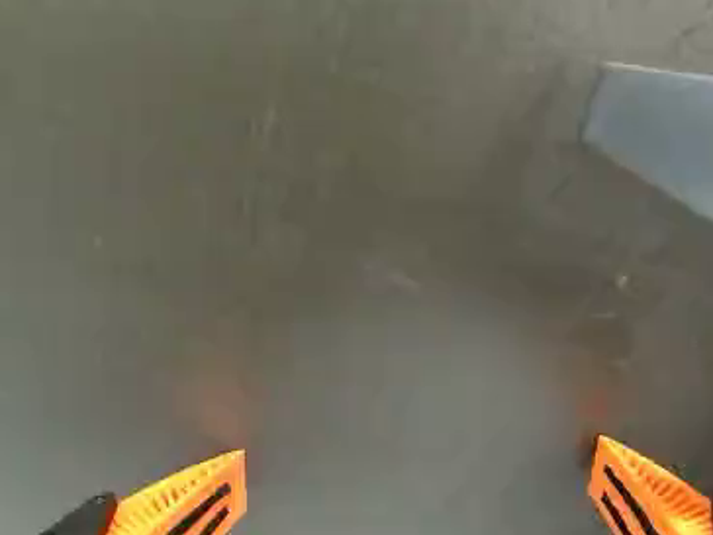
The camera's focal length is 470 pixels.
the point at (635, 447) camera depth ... 15.9 cm
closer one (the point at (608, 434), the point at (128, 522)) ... the point at (128, 522)
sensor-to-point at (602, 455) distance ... 15.9 cm
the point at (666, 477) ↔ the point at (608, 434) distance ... 2.7 cm
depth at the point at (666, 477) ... 13.1 cm
